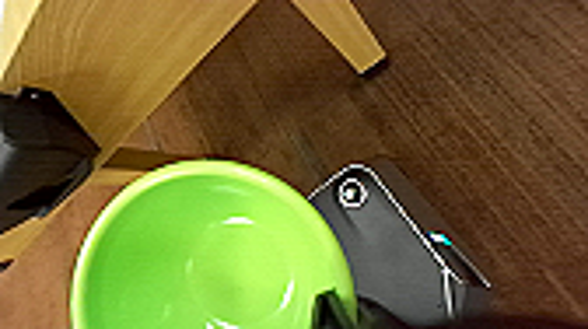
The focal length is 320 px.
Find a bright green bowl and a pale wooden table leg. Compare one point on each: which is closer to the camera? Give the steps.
Bright green bowl: pixel (211, 253), depth ≈ 16.3 cm
Pale wooden table leg: pixel (334, 15), depth ≈ 61.3 cm
Compare the depths: 16.3 < 61.3
Closer to the camera: bright green bowl
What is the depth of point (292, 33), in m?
1.029
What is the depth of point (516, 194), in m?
0.713
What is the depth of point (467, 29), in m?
0.771
